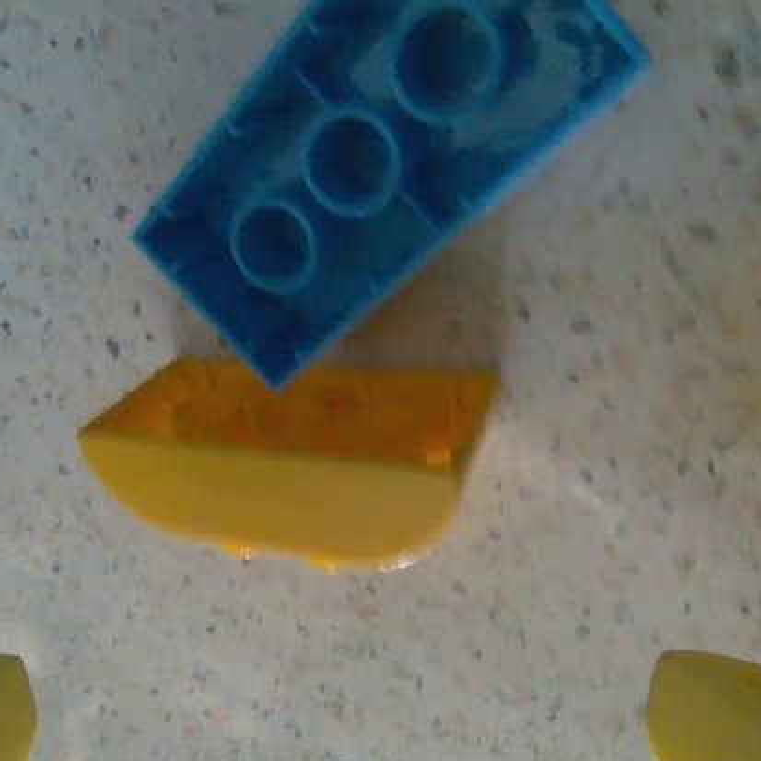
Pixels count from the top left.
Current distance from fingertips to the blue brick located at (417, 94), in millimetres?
Approx. 74 millimetres
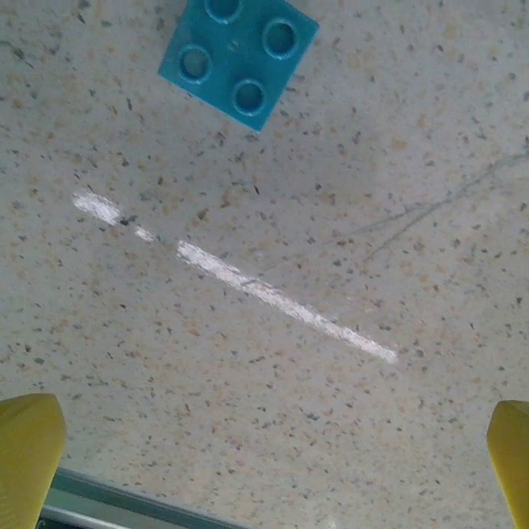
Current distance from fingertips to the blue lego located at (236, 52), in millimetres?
Approx. 90 millimetres
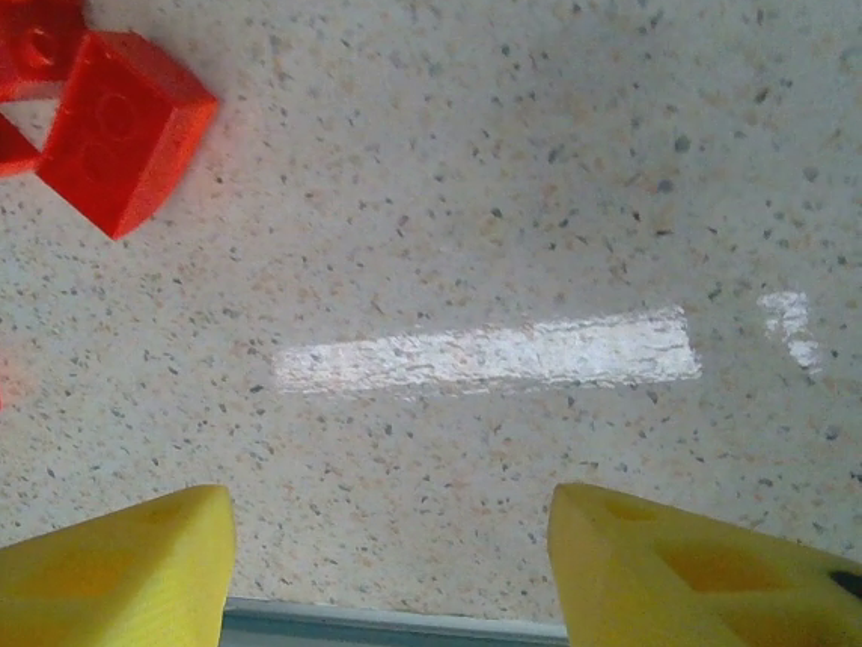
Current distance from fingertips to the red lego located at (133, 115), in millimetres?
Approx. 123 millimetres
